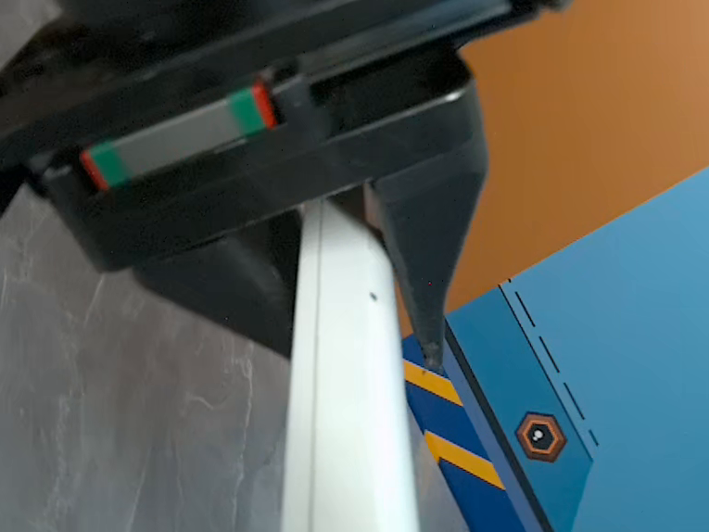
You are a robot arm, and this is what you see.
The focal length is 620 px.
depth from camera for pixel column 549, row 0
about 8.9 cm
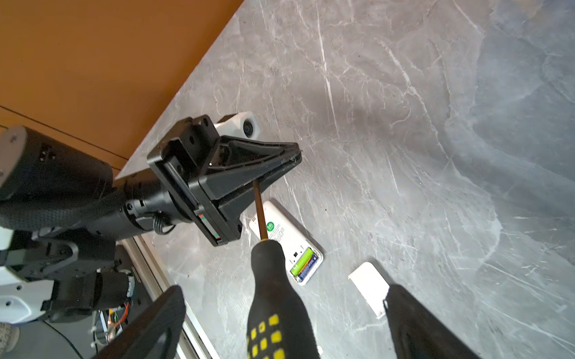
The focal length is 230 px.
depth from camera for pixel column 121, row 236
about 21.4 cm
